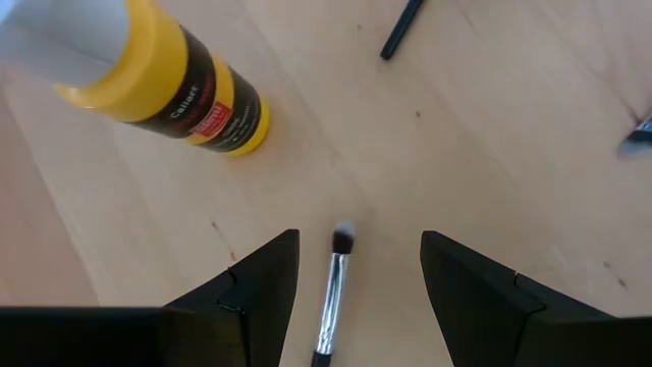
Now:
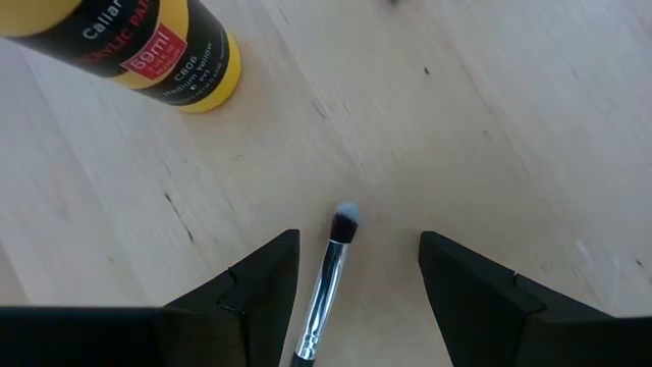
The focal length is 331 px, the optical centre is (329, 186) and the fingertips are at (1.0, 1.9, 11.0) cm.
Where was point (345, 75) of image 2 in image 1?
[351, 120]
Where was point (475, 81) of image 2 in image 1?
[457, 119]
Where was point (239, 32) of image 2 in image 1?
[268, 91]
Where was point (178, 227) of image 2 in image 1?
[221, 246]
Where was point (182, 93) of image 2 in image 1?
[227, 143]
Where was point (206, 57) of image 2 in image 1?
[245, 116]
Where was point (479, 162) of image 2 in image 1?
[464, 183]
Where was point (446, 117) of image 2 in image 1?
[435, 148]
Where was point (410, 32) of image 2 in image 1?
[402, 84]
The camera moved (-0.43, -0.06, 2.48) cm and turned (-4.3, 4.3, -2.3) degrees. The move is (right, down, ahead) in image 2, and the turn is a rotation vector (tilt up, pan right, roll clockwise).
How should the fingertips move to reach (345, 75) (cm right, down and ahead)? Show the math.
In image 1: (351, 120)
Lens distortion: small
With the camera's turn undone = (351, 120) rotated by (4.3, -4.3, 2.3) degrees = (329, 94)
Disparity in y = 94 - 75 = 19 px
Pixels from centre = 94 - 186 = -92 px
Depth = (focal length * move down - pixels from centre * move ahead) / disparity = (331 * (-0.06) - (-92) * 2.48) / 19 = (-19.86 - (-228.16)) / 19 = 208.3 / 19 = 11.0 cm
Right of the camera = (x - centre x) * depth / focal length = (345 - 329) * 11.0 / 331 = 0.5 cm
Down from the camera = (y - centre y) * depth / focal length = (75 - 186) * 11.0 / 331 = -3.7 cm
Offset = (right, down, depth) - fingertips = (0.5, -3.7, 11.0) - (1.0, 1.9, 11.0) = (-0.5, -5.6, 0.0) cm
Would the fingertips close on that exact spot? no
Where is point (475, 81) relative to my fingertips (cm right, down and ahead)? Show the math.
In image 1: (457, 119)
Lens distortion: small
With the camera's turn undone = (457, 119) rotated by (4.3, -4.3, 2.3) degrees = (434, 100)
Disparity in x = 434 - 475 = -41 px
Pixels from centre = 434 - 329 = 105 px
Depth = (focal length * move right - pixels from centre * move ahead) / disparity = (331 * (-0.43) - 105 * 2.48) / (-41) = (-142.33 - 260.4) / (-41) = -402.73 / (-41) = 9.8 cm
Right of the camera = (x - centre x) * depth / focal length = (475 - 329) * 9.8 / 331 = 4.3 cm
Down from the camera = (y - centre y) * depth / focal length = (81 - 186) * 9.8 / 331 = -3.1 cm
Offset = (right, down, depth) - fingertips = (4.3, -3.1, 9.8) - (1.0, 1.9, 11.0) = (3.3, -5.0, -1.2) cm
Would the fingertips close on that exact spot? no
